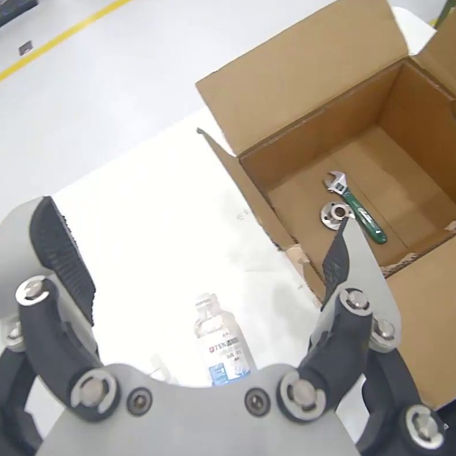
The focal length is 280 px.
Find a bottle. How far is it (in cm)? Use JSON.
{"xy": [225, 353], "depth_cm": 41.6}
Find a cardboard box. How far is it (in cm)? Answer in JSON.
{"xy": [442, 140], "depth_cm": 41.5}
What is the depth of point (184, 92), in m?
1.527
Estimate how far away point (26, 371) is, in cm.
8.3
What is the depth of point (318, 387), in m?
0.061
